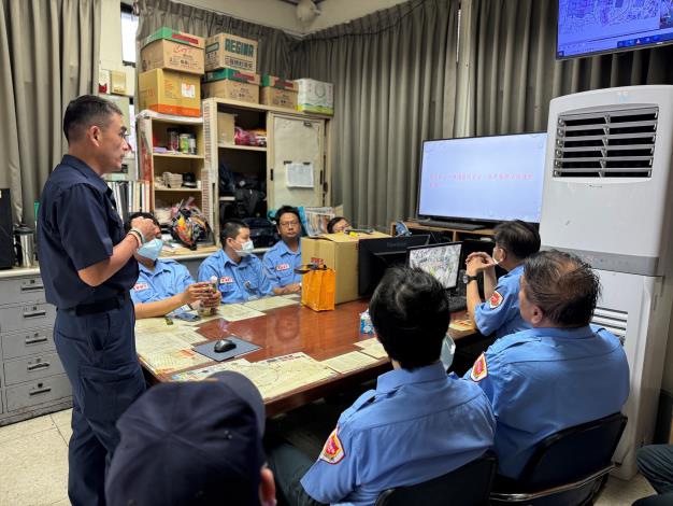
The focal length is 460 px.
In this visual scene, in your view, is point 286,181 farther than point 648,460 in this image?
Yes

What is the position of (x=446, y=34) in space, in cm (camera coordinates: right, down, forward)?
(85, -168, 356)

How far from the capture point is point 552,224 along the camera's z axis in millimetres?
2301

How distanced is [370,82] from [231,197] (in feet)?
5.27

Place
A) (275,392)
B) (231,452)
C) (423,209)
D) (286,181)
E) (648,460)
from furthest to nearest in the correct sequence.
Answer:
(286,181) → (423,209) → (648,460) → (275,392) → (231,452)

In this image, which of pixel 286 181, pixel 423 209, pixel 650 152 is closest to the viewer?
pixel 650 152

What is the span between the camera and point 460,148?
334cm

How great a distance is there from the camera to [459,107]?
3.57 metres

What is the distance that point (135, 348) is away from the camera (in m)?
1.67

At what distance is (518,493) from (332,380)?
61 centimetres

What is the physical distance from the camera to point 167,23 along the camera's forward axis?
3.88 meters

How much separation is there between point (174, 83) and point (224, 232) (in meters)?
1.48

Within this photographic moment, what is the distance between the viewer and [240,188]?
411 centimetres

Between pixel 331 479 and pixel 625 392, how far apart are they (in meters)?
0.86

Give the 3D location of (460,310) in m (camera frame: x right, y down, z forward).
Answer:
(0.65, 0.30, 2.43)

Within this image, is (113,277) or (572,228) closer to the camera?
(113,277)

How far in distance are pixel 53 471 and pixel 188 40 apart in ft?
10.00

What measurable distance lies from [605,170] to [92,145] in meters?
2.12

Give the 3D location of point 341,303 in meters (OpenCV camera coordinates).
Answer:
(0.03, 0.27, 2.49)

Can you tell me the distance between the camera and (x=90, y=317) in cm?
152

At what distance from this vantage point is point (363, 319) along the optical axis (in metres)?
2.02

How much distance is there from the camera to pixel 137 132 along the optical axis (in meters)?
3.72

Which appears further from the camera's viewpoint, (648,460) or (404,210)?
(404,210)
